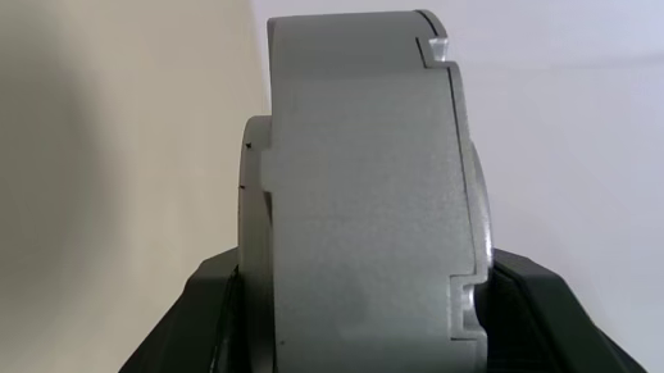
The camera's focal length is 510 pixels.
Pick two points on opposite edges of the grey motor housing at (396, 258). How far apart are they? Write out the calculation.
True size ≈ 4.0 cm
Edge pixels: (240, 258), (490, 258)
Size in the image = 490 - 240 = 250 px
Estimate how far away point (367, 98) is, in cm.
8.1
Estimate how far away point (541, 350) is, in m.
0.065
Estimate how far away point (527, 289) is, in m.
0.074
